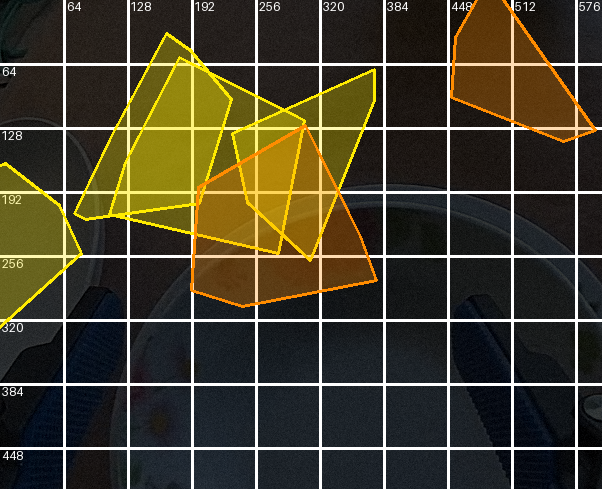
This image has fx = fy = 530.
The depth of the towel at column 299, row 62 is 25.9 cm.
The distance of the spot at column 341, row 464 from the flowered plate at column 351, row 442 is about 0.9 cm.
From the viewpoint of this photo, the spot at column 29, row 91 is 32.0 cm away.
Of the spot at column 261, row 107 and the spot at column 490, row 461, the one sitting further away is the spot at column 261, row 107.
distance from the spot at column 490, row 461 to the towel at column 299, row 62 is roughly 20.5 cm
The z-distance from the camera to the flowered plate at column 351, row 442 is 18.4 cm.
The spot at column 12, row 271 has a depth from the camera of 27.3 cm.
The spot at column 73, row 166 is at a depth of 25.9 cm.
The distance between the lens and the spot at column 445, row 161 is 22.0 cm.
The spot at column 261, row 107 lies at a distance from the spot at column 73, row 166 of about 10.4 cm.
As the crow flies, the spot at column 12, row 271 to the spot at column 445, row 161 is 23.8 cm.
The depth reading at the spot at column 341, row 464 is 18.0 cm.
